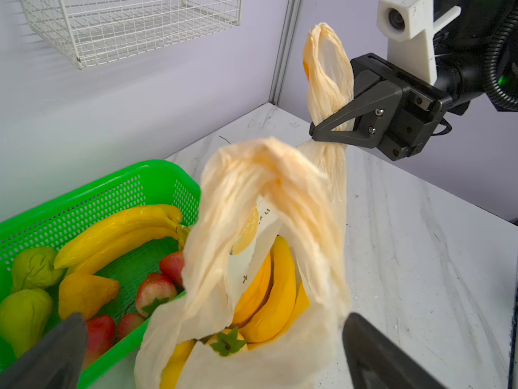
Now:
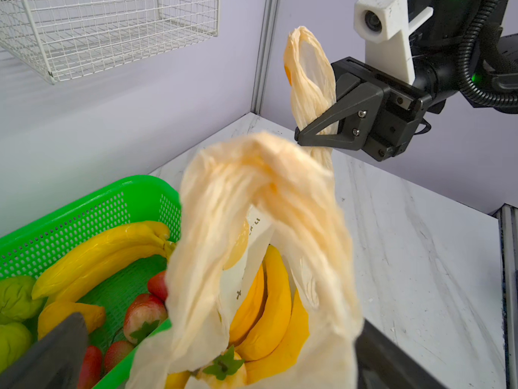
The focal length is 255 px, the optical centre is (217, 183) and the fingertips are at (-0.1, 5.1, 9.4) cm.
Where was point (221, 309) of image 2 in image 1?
[227, 290]
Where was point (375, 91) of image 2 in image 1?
[394, 90]
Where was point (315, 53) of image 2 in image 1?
[334, 50]
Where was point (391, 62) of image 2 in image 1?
[412, 61]
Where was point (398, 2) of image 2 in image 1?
[424, 1]
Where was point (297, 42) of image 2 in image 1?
[317, 39]
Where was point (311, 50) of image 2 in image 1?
[330, 47]
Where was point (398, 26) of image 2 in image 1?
[422, 25]
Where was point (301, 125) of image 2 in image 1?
[316, 120]
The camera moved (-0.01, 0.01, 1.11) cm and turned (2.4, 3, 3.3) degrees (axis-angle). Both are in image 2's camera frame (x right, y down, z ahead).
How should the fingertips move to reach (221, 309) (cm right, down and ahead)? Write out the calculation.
In image 1: (227, 290)
Lens distortion: small
With the camera's turn undone = (227, 290) rotated by (-2.4, -3, -3.3) degrees = (220, 302)
Disparity in y = 302 - 309 = -7 px, too small to triangulate
Estimated depth ≈ 15.5 cm
Right of the camera ≈ 0.2 cm
Down from the camera ≈ 7.2 cm
From the fingertips = (right, down, depth) - fingertips = (0.2, 7.2, 15.5) - (-0.1, 5.1, 9.4) = (0.3, 2.1, 6.1) cm
Between the fingers? no
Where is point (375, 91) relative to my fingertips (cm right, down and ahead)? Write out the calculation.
In image 1: (394, 90)
Lens distortion: small
With the camera's turn undone = (394, 90) rotated by (-2.4, -3, -3.3) degrees = (368, 96)
Disparity in x = 368 - 375 = -7 px, too small to triangulate
Estimated depth ≈ 23.5 cm
Right of the camera ≈ 14.6 cm
Down from the camera ≈ -7.9 cm
From the fingertips = (right, down, depth) - fingertips = (14.6, -7.9, 23.5) - (-0.1, 5.1, 9.4) = (14.7, -13.0, 14.1) cm
Between the fingers? no
